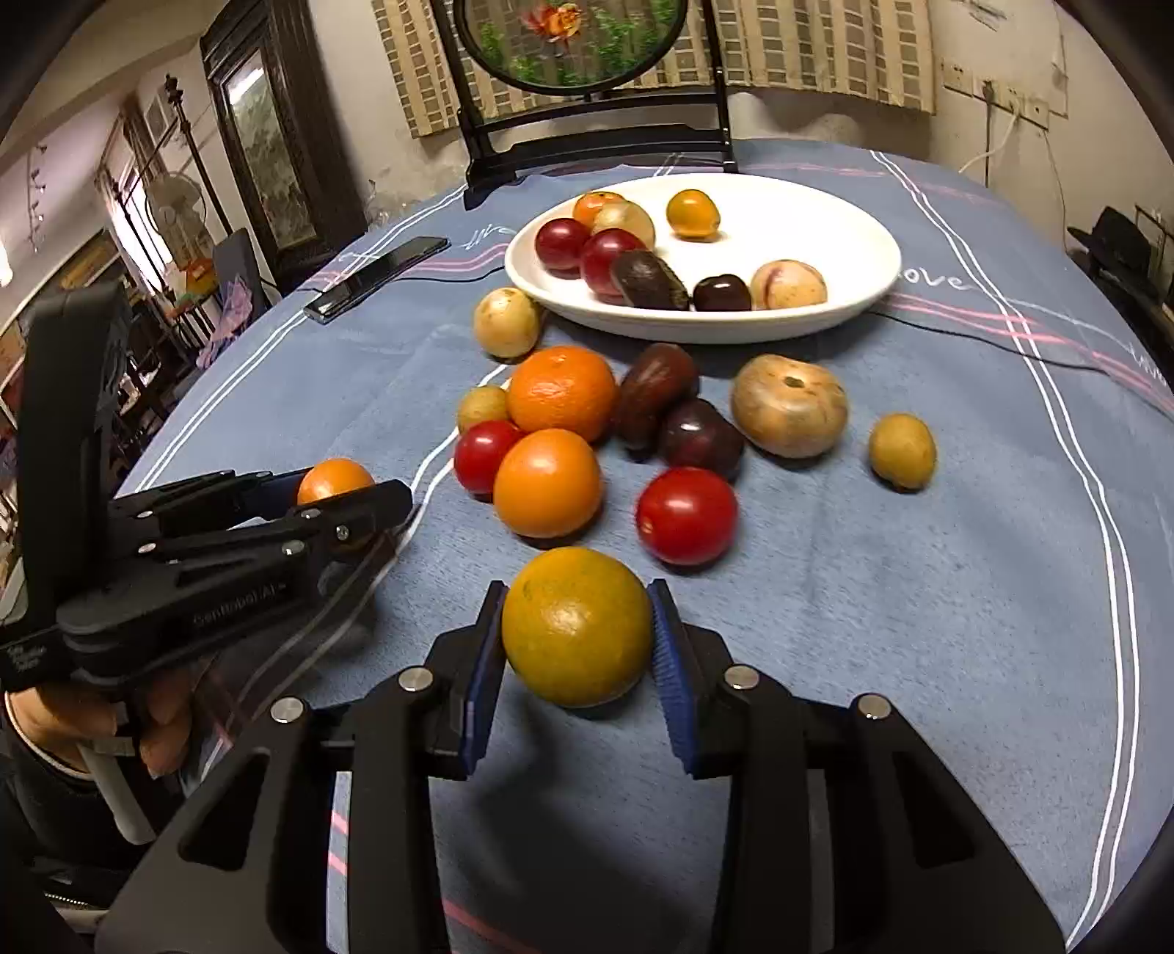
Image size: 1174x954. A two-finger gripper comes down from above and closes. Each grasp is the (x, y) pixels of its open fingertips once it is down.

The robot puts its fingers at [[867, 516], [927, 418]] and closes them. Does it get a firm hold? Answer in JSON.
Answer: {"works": true}

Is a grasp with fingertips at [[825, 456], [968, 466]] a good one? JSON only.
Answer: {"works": false, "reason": "blocked"}

